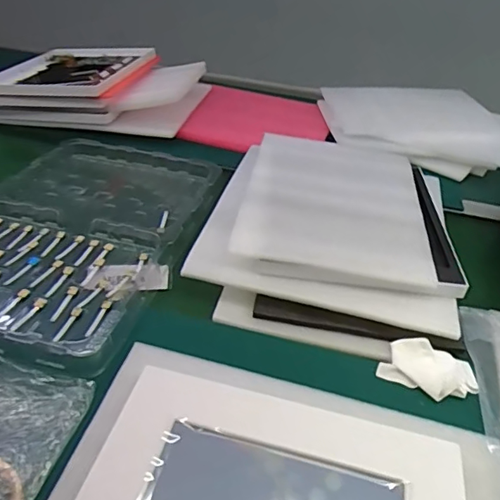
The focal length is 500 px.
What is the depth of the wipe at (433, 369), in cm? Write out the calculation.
Edges: (389, 351), (478, 388)
Real size ≈ 10.5 cm
Size in pixels = √((478 − 389)² + (388 − 351)²) = 96 px
Distance = focal length × real size ÷ size in pixels = 500 × 10.5 ÷ 96 = 54.7 cm
